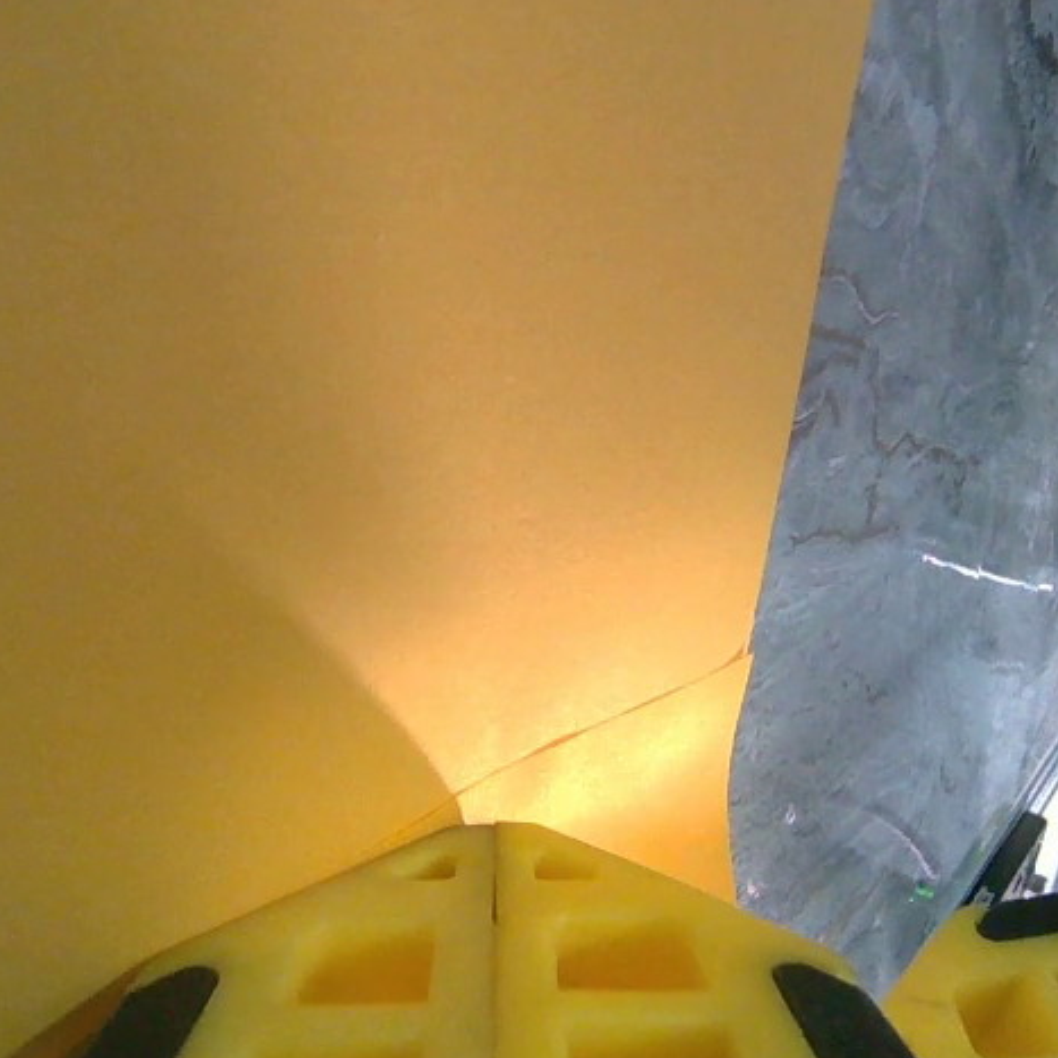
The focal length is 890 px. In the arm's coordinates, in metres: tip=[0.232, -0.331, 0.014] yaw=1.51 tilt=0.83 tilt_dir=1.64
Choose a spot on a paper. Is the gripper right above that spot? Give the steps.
Paper: pixel (270, 393)
Going straight down, the gripper lands at: (476, 867)
Offset right in the image ≈ -0.021 m
Offset up in the image ≈ 0.054 m
Image right, in the arm's axes = (cos(yaw), sin(yaw)) = (cos(1.51), sin(1.51)) = (0.061, 0.998)
Image up, in the arm's axes = (-sin(yaw), cos(yaw)) = (-0.998, 0.061)
Move = offset right × image right + offset up × image up = -0.021 × (0.061, 0.998) + 0.054 × (-0.998, 0.061) = (-0.055, -0.018) m
Target = tip + move = (0.232, -0.331) + (-0.055, -0.018) = (0.177, -0.349) m
Distance to move = √((-0.055)² + (-0.018)²) = 0.058 m
Lined up (within 0.02 m)? 0.058 ≥ 0.02, so no
